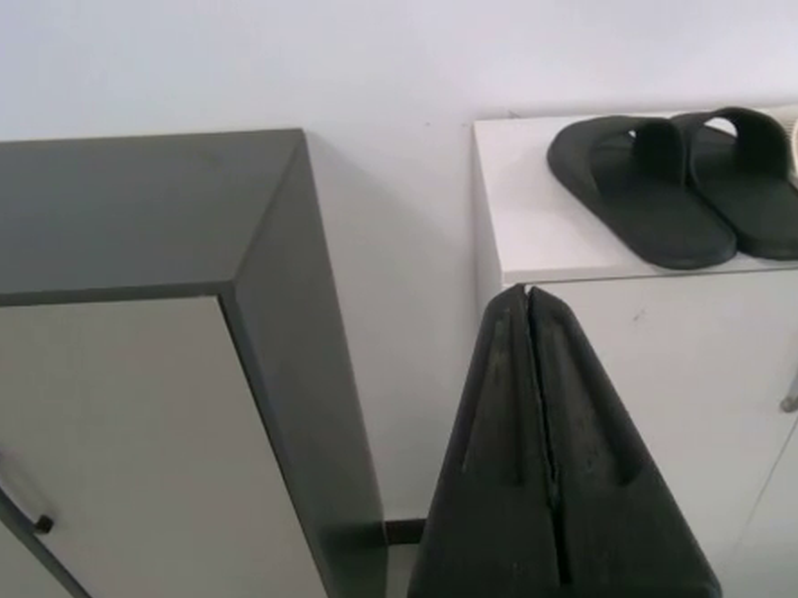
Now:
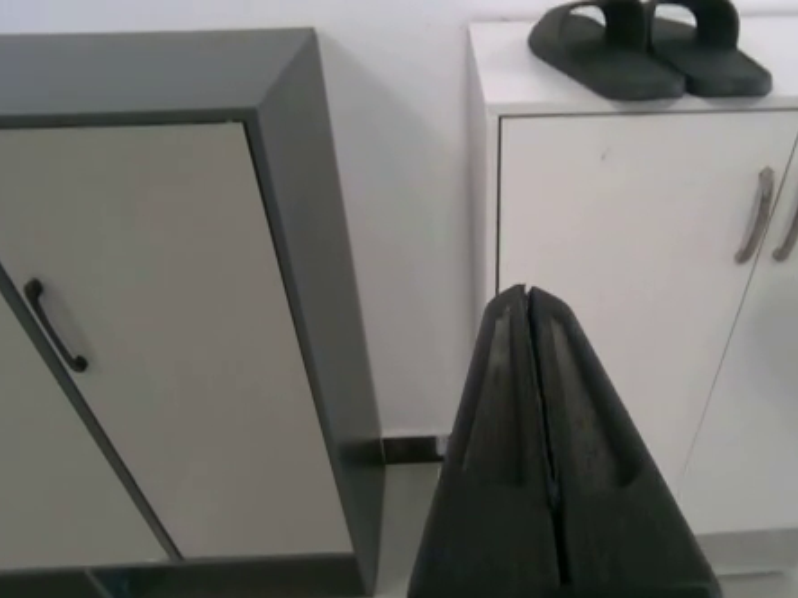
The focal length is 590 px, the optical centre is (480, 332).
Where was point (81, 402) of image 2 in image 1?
[50, 558]
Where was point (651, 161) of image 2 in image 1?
[692, 319]
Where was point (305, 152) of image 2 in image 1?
[295, 282]
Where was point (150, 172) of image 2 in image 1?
[114, 348]
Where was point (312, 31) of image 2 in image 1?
[300, 134]
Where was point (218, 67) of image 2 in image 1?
[194, 205]
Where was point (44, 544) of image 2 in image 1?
out of view
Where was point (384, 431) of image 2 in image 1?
[387, 514]
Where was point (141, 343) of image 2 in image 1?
[115, 505]
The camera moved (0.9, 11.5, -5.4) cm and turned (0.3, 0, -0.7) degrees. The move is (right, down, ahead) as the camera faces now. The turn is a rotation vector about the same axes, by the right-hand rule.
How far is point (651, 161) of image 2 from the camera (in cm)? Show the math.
Same point in image 1: (692, 319)
Lens distortion: small
With the camera's turn undone = (692, 319) rotated by (-0.3, 0, 0.7) degrees = (692, 325)
Shift in y = 325 - 161 = 164 px
Pixels from centre = 325 - 332 = -7 px
Depth = (focal length * move down - pixels from centre * move ahead) / shift = (590 * 11.5 - (-7) * (-5.4)) / 164 = (6785 - 37.8) / 164 = 6747.2 / 164 = 41.1 cm
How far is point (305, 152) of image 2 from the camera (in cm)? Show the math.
Same point in image 1: (295, 282)
Lens distortion: small
With the camera's turn undone = (295, 282) rotated by (-0.3, 0, 0.7) degrees = (296, 283)
Shift in y = 283 - 152 = 131 px
Pixels from centre = 283 - 332 = -49 px
Depth = (focal length * move down - pixels from centre * move ahead) / shift = (590 * 11.5 - (-49) * (-5.4)) / 131 = (6785 - 264.6) / 131 = 6520.4 / 131 = 49.8 cm
